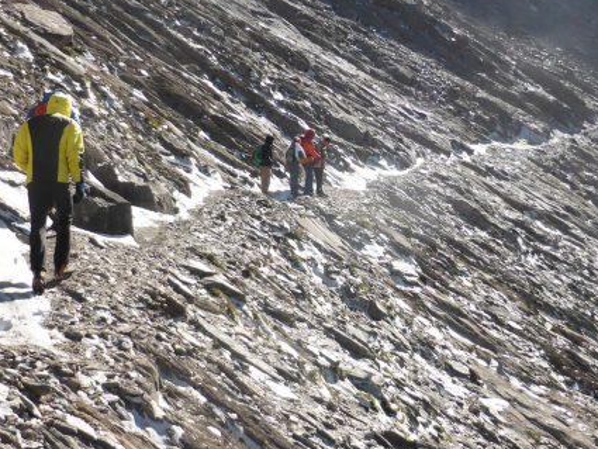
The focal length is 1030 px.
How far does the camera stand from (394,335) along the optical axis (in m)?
16.3

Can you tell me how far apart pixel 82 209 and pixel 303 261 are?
4194 millimetres

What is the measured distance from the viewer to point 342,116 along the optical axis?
105ft

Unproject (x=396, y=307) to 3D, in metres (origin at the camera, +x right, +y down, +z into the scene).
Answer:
(1.69, 1.43, 17.81)

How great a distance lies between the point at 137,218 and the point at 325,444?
20.7 ft

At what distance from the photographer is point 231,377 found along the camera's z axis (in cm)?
1119

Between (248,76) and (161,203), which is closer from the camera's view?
(161,203)

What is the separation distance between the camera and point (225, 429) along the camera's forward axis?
1001cm

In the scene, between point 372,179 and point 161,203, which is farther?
point 372,179

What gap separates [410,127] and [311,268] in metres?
18.0

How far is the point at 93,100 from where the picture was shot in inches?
826

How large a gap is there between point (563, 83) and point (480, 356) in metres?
32.9

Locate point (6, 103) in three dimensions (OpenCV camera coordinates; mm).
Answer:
(-4795, -1998, 17421)

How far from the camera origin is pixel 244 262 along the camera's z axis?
50.8ft

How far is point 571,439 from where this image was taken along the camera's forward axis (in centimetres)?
1623

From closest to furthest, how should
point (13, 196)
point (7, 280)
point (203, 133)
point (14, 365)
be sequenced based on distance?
1. point (14, 365)
2. point (7, 280)
3. point (13, 196)
4. point (203, 133)

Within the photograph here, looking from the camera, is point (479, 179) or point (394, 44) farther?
point (394, 44)

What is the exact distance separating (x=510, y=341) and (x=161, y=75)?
11759mm

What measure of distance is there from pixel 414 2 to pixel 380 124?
18640mm

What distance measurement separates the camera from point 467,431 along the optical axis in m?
14.1

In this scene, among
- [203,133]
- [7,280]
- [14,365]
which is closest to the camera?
[14,365]

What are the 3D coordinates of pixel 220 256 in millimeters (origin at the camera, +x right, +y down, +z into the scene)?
(-1134, 469, 15215)

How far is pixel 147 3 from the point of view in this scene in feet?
107
